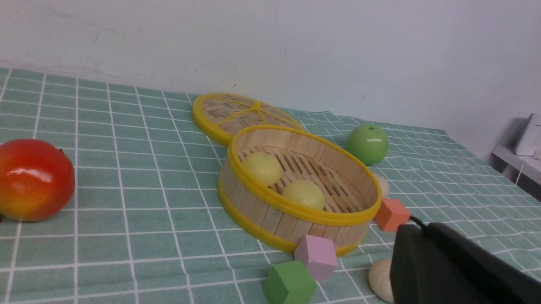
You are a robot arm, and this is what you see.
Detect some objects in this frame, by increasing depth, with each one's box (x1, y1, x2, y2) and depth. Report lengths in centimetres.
- red apple: [0, 139, 75, 222]; 34.3 cm
- green block: [263, 261, 316, 304]; 36.3 cm
- pink block: [294, 235, 338, 281]; 41.7 cm
- beige ball: [282, 180, 325, 209]; 47.5 cm
- beige ball: [242, 152, 283, 187]; 49.3 cm
- orange block: [374, 198, 411, 232]; 55.8 cm
- round wooden box: [218, 125, 381, 256]; 57.6 cm
- beige ball: [373, 173, 390, 198]; 63.2 cm
- round wooden lid: [192, 93, 304, 146]; 68.7 cm

